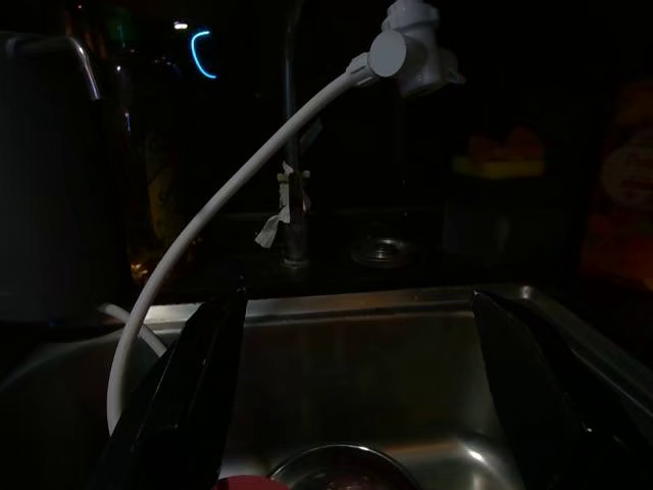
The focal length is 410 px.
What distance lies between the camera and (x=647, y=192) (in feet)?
1.330

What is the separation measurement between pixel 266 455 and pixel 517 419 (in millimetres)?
417

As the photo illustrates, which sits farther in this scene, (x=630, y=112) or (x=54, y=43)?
(x=630, y=112)

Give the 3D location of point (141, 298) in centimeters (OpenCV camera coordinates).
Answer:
(-14.3, 4.7, 31.2)

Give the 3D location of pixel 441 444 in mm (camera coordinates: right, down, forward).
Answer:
(128, 234, 460)

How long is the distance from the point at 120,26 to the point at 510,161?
0.412 m

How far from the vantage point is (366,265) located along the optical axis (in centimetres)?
48.0

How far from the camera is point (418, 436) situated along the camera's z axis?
0.461 metres

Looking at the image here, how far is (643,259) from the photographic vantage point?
418mm

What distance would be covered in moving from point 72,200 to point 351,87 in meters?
0.258

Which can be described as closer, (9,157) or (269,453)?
(9,157)

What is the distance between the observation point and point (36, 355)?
1.214 ft

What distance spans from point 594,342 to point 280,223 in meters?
0.320

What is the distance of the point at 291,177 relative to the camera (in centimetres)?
43.1

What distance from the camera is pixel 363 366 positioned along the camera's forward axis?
0.431 m

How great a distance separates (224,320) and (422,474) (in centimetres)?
43.8

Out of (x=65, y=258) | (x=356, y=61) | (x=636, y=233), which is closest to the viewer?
(x=356, y=61)

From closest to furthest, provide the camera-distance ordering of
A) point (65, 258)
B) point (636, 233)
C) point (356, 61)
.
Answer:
point (356, 61) < point (65, 258) < point (636, 233)

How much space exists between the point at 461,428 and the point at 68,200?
18.24 inches

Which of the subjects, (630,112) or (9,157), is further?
(630,112)

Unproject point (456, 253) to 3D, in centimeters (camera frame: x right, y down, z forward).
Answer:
(15.5, 2.0, 49.5)

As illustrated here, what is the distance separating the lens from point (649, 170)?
40.1 centimetres

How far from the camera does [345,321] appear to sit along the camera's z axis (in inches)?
16.56
